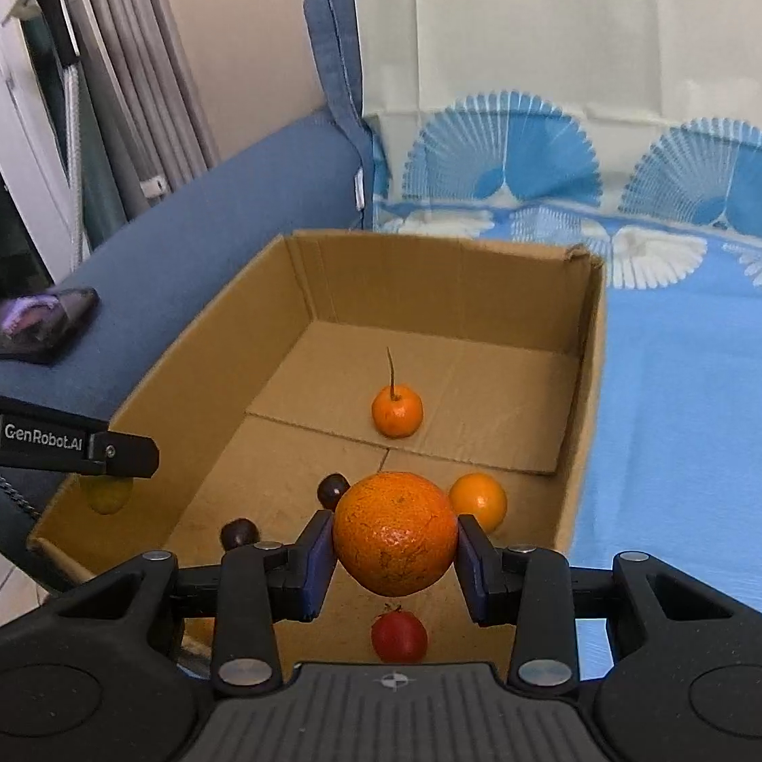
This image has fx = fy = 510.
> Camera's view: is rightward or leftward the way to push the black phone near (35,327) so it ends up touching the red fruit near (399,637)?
rightward
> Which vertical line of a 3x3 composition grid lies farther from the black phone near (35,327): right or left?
right
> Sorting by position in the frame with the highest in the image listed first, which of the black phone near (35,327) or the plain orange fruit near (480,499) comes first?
the black phone
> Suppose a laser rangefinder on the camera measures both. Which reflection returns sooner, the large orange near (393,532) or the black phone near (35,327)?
the large orange
